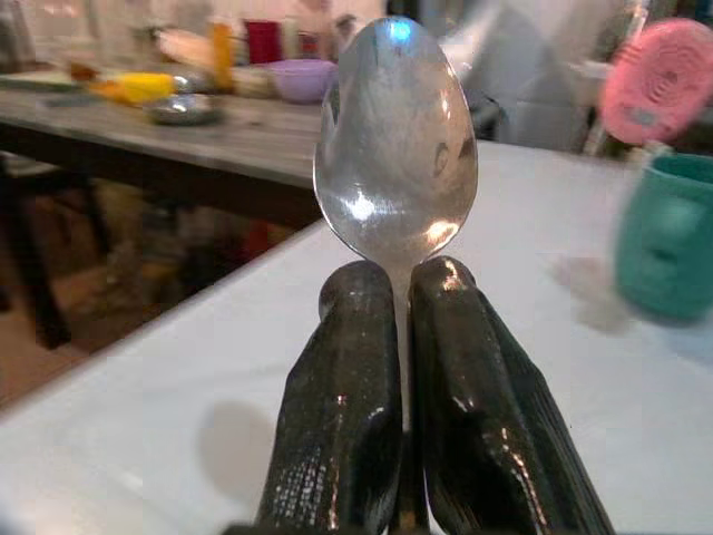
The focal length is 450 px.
### Is the distance from the camera to the spoon seen at x=396, y=139 greater than the distance to the spot at x=143, y=444?
A: Yes
B: No
B: No

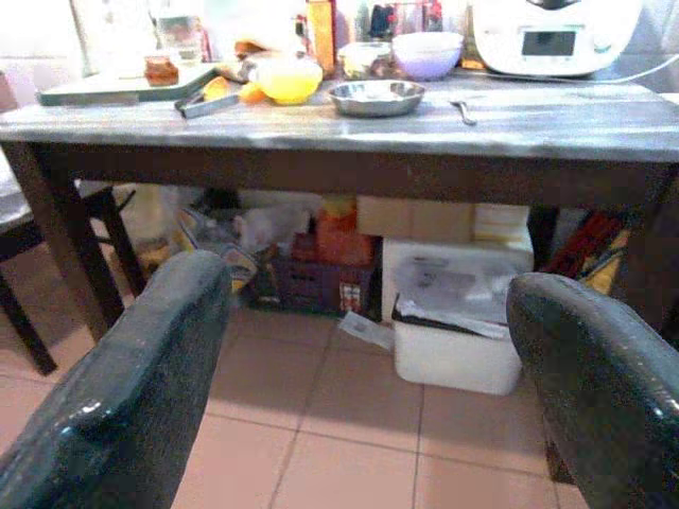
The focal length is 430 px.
### Is the distance from the camera to the spot at x=456, y=138 greater than the distance to the white lidded box seen at x=456, y=319?
A: Yes
B: No
B: No

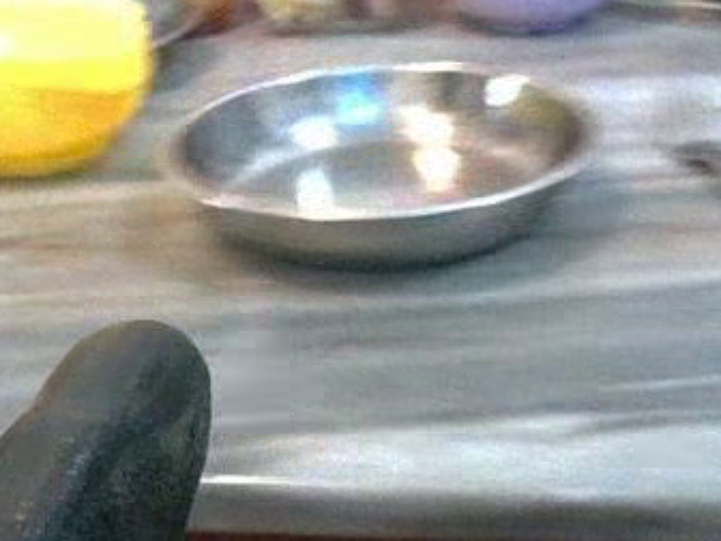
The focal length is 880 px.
### Is the distance from the camera to the steel bowl seen at x=374, y=155 greater than the distance to the spot at x=462, y=535?
A: Yes
B: No
A: Yes

